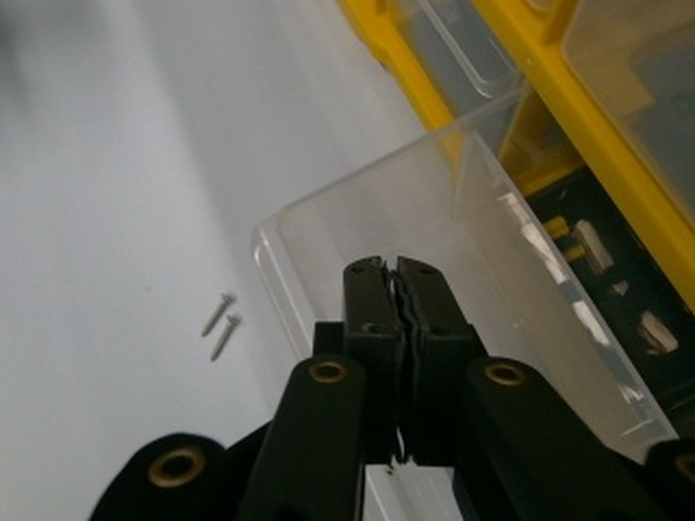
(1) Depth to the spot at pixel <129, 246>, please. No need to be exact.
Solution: 27 centimeters
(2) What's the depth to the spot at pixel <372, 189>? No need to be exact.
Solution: 16 centimeters
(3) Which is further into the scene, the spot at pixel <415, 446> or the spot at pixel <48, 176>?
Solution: The spot at pixel <48, 176>
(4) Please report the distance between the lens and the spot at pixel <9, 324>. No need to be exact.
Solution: 26 centimeters
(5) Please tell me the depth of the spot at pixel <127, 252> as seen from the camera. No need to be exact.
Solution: 27 centimeters
